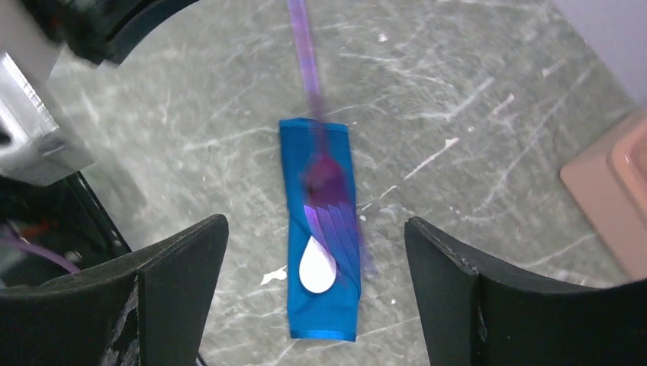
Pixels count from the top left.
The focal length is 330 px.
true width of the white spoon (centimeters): 4
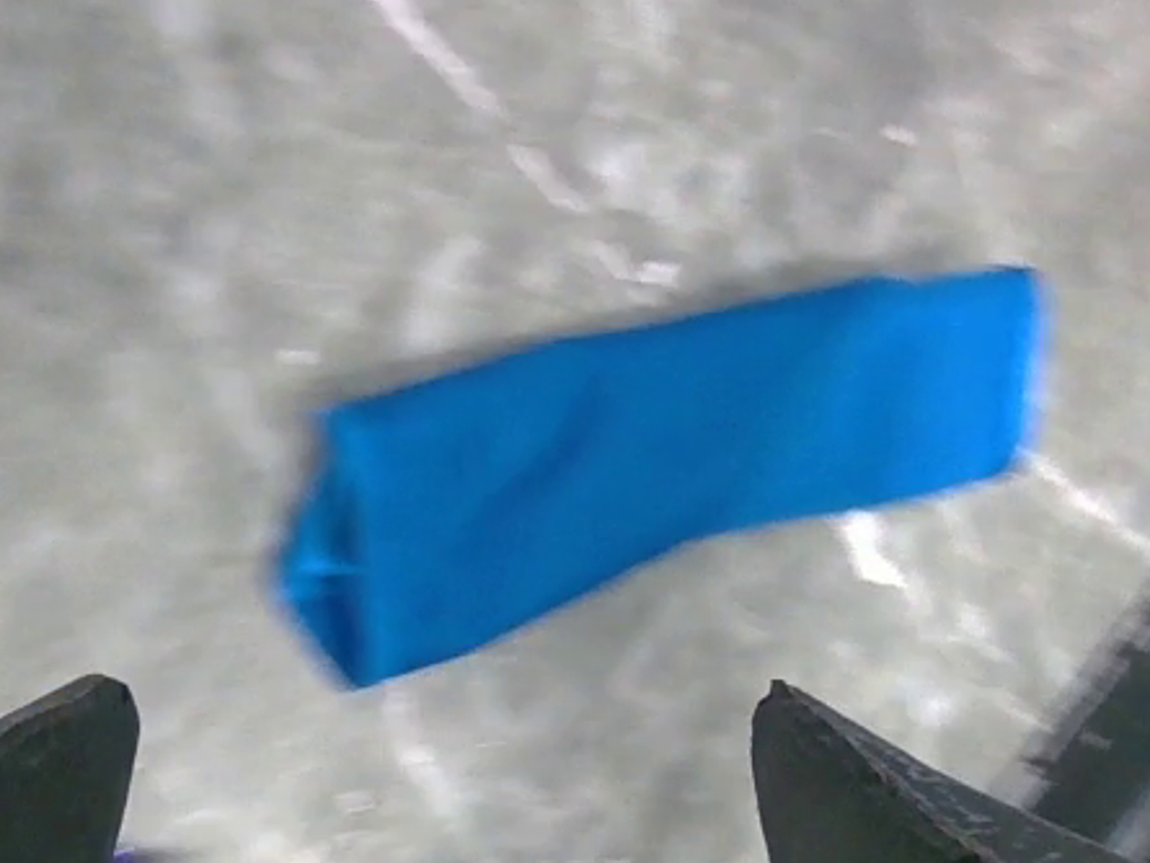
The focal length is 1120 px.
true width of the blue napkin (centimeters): 7
